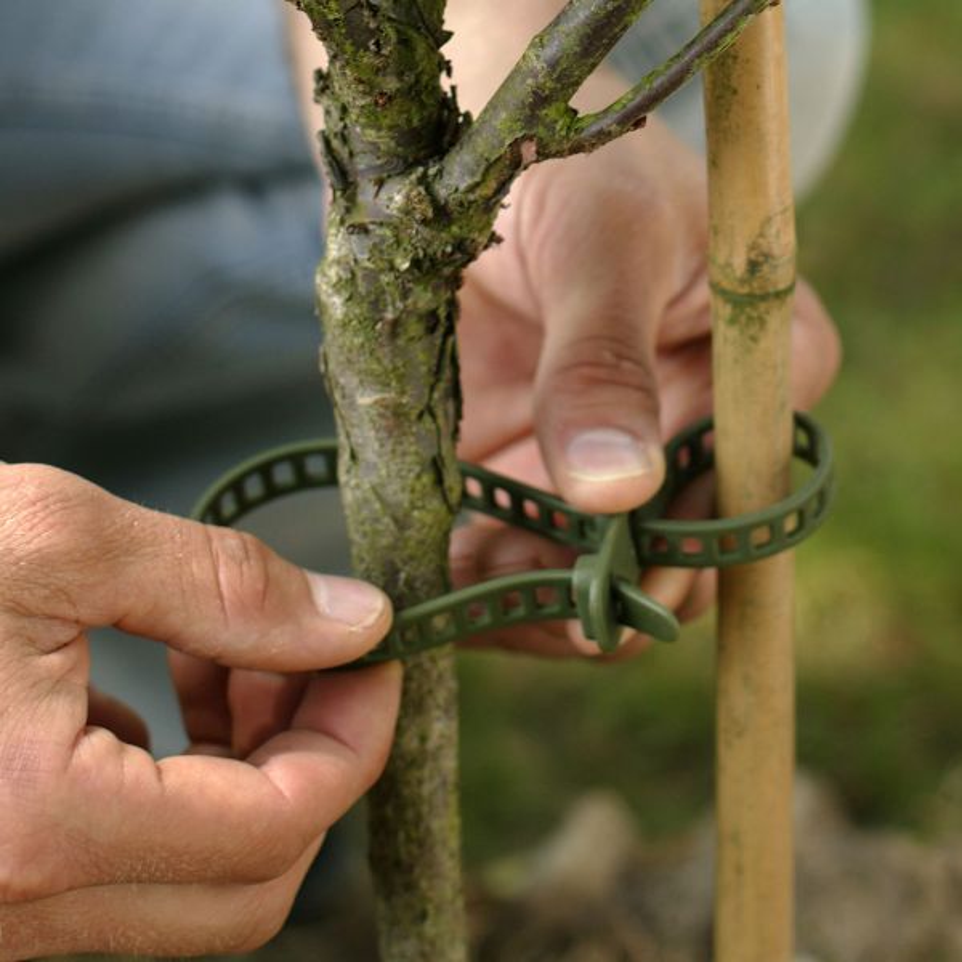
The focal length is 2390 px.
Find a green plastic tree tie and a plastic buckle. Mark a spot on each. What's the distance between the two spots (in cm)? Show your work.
Green plastic tree tie: pixel (563, 525), depth ≈ 49.9 cm
Plastic buckle: pixel (616, 592), depth ≈ 45.6 cm
Offset in the image plane ≈ 1.5 cm
Depth offset = 49.9 - 45.6 = 4.3 cm
Distance = sqrt(offset in the image plane^2 + depth offset^2) = sqrt(1.5^2 + 4.3^2) = 4.6 cm
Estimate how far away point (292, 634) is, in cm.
45.5
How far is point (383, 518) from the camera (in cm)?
46.4
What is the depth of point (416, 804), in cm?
49.1
